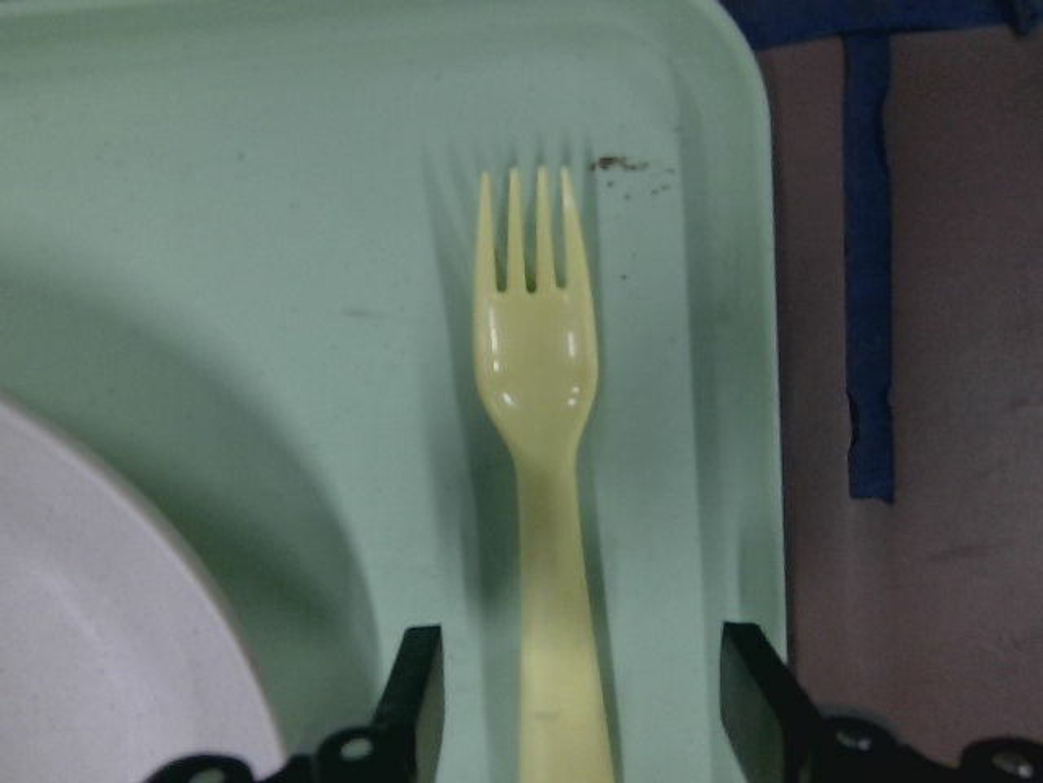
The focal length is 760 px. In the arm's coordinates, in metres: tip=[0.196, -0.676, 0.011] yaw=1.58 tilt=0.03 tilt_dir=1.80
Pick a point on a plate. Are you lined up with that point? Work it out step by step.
Plate: at (127, 676)
Going straight down, the gripper lands at: (579, 659)
Gap right in the picture ≈ -0.100 m
Gap up in the picture ≈ -0.004 m
Picture right, in the arm's axes = (cos(yaw), sin(yaw)) = (cos(1.58), sin(1.58)) = (-0.009, 1.000)
Picture up, in the arm's axes = (-sin(yaw), cos(yaw)) = (-1.000, -0.009)
Move = gap right · picture right + gap up · picture up = -0.100 · (-0.009, 1.000) + (-0.004) · (-1.000, -0.009) = (0.005, -0.100) m
New position = tip + move = (0.196, -0.676) + (0.005, -0.100) = (0.201, -0.776) m
Length of the move = √(0.005² + (-0.100)²) = 0.100 m
Lined up (within 0.02 m)? 0.100 ≥ 0.02, so no
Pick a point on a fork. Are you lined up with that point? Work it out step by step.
Fork: at (533, 335)
Going straight down, the gripper lands at: (579, 659)
Gap right in the picture ≈ -0.008 m
Gap up in the picture ≈ 0.070 m
Picture right, in the arm's axes = (cos(yaw), sin(yaw)) = (cos(1.58), sin(1.58)) = (-0.009, 1.000)
Picture up, in the arm's axes = (-sin(yaw), cos(yaw)) = (-1.000, -0.009)
Move = gap right · picture right + gap up · picture up = -0.008 · (-0.009, 1.000) + 0.070 · (-1.000, -0.009) = (-0.070, -0.009) m
New position = tip + move = (0.196, -0.676) + (-0.070, -0.009) = (0.126, -0.685) m
Length of the move = √((-0.070)² + (-0.009)²) = 0.071 m
Lined up (within 0.02 m)? 0.071 ≥ 0.02, so no
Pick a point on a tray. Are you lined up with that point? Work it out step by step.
Tray: at (240, 180)
Going straight down, the gripper lands at: (579, 659)
Gap right in the picture ≈ -0.068 m
Gap up in the picture ≈ 0.103 m
Picture right, in the arm's axes = (cos(yaw), sin(yaw)) = (cos(1.58), sin(1.58)) = (-0.009, 1.000)
Picture up, in the arm's axes = (-sin(yaw), cos(yaw)) = (-1.000, -0.009)
Move = gap right · picture right + gap up · picture up = -0.068 · (-0.009, 1.000) + 0.103 · (-1.000, -0.009) = (-0.102, -0.069) m
New position = tip + move = (0.196, -0.676) + (-0.102, -0.069) = (0.094, -0.745) m
Length of the move = √((-0.102)² + (-0.069)²) = 0.123 m
Lined up (within 0.02 m)? 0.123 ≥ 0.02, so no
